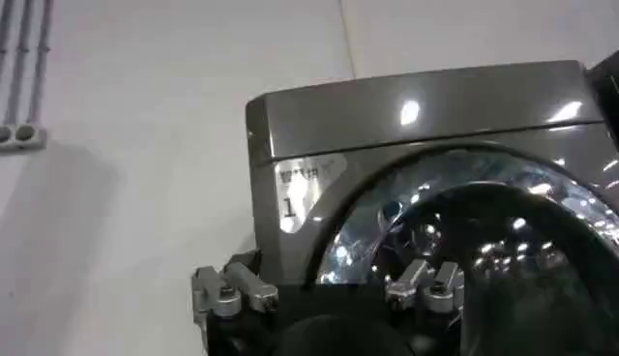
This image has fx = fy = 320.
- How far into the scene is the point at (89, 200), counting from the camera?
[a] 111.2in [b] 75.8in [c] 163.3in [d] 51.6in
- [d]
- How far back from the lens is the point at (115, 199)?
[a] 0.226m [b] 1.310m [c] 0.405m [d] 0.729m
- [b]
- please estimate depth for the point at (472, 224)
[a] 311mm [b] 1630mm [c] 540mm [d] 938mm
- [c]
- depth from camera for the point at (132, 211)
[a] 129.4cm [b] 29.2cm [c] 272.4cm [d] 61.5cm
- [a]
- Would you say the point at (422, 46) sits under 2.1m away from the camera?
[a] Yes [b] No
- [a]
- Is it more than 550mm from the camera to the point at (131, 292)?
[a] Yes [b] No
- [a]
